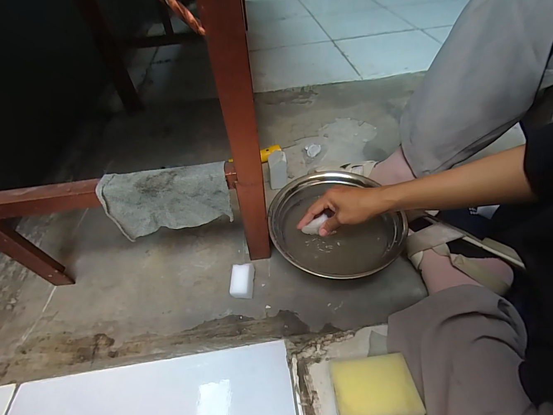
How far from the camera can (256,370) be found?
406 millimetres

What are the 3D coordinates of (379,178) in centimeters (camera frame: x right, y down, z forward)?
(19.7, -5.6, 53.4)

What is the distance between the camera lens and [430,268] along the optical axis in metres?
0.454

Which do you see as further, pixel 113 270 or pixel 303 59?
pixel 303 59

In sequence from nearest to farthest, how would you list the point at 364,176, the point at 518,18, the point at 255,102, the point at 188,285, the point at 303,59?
the point at 518,18
the point at 188,285
the point at 364,176
the point at 255,102
the point at 303,59

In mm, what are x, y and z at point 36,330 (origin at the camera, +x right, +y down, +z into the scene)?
(-398, 203, 465)

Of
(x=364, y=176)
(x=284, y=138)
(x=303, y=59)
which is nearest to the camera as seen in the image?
(x=364, y=176)

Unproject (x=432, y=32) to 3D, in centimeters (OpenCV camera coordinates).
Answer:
(67.4, -75.8, 121.3)

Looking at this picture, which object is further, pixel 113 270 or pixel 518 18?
pixel 113 270

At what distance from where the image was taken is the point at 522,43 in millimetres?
339

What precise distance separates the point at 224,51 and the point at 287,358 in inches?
15.83

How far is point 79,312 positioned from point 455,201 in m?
0.618

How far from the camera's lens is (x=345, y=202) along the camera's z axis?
433 millimetres

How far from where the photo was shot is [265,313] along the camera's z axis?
0.460 metres

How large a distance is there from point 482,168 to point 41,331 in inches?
27.87

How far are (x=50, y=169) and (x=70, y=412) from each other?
0.657 metres

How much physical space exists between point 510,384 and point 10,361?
0.678 metres

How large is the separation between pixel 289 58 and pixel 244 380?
3.613 feet

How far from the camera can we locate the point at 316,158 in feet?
2.280

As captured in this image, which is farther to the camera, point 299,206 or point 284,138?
point 284,138

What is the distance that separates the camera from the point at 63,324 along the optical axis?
46.8cm

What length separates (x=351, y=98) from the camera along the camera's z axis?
89.8cm

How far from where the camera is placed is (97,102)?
0.784 meters
